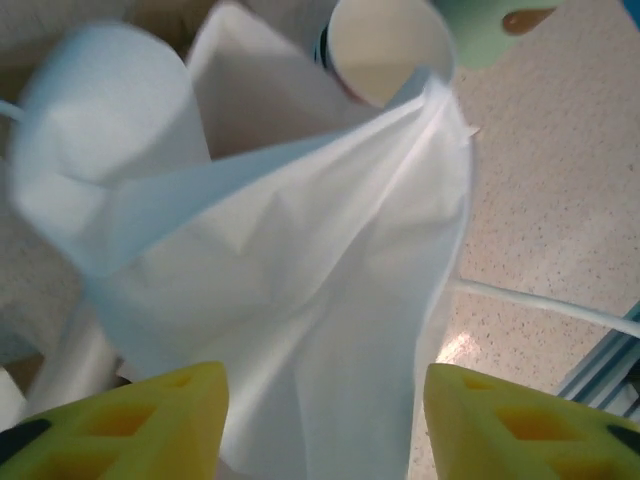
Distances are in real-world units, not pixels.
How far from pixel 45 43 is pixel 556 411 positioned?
358 mm

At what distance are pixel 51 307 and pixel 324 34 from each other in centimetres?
31.3

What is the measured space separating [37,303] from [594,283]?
59.8 centimetres

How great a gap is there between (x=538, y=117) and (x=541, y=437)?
1.716ft

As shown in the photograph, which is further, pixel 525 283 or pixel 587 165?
pixel 587 165

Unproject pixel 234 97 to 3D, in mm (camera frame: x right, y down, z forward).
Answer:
(-35, -58, 157)

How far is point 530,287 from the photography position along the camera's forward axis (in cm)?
45.2

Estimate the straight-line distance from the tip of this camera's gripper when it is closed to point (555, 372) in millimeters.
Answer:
457

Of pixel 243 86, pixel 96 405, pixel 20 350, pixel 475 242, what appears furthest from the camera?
pixel 475 242

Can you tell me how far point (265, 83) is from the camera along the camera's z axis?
5.91 inches

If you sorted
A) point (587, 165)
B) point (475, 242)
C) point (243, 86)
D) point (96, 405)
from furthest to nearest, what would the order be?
point (587, 165), point (475, 242), point (243, 86), point (96, 405)

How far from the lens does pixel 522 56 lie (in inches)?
19.76

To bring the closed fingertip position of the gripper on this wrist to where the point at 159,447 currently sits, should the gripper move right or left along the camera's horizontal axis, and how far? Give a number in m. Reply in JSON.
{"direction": "left", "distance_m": 0.026}

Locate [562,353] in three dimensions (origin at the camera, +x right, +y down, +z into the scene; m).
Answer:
(0.283, 0.133, 0.449)

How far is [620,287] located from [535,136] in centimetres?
21.8

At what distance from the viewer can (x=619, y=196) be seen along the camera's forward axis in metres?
0.506

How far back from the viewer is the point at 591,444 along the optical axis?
0.188ft

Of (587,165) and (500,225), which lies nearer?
(500,225)

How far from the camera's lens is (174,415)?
0.066 meters

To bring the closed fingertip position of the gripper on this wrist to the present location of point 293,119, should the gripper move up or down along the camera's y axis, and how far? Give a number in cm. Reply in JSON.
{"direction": "up", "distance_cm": 8.4}

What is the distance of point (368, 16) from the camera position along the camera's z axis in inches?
10.33

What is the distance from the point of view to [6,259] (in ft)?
1.081

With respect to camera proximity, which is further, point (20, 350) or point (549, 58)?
point (549, 58)

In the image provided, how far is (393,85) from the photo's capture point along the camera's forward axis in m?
0.297

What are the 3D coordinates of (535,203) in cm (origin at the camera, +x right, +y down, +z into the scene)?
(26.3, -4.4, 47.2)

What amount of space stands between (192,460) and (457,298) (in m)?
0.397

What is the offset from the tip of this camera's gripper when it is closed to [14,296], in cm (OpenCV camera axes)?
(-26.1, 1.4, 23.4)
